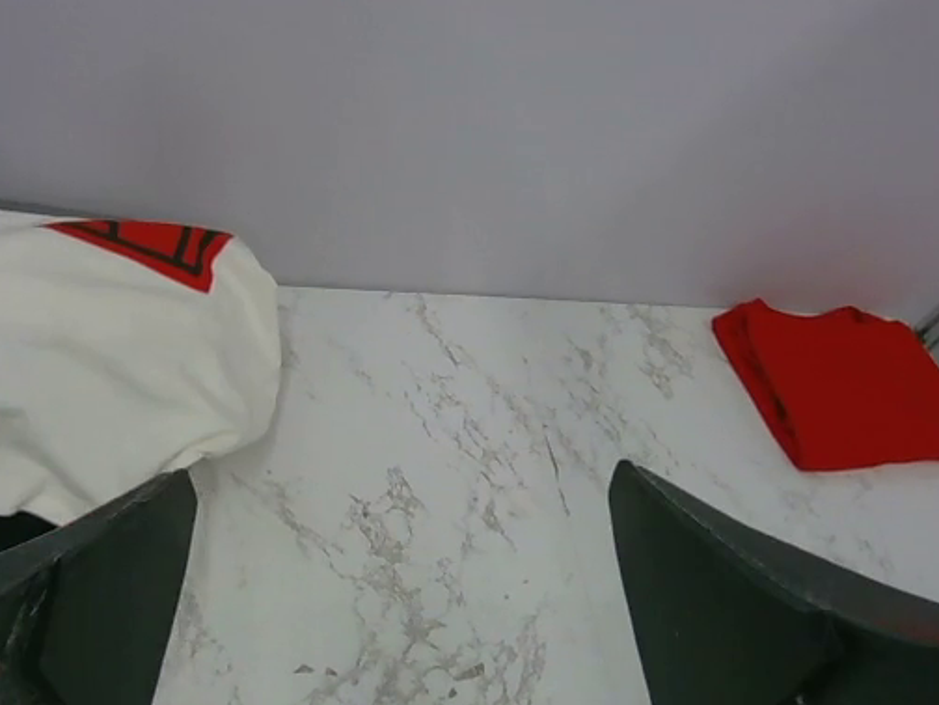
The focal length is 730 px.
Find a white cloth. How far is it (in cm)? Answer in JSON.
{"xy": [30, 370], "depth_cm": 46.5}
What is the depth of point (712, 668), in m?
0.10
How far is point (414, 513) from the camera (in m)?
0.63
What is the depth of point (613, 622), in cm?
60.1
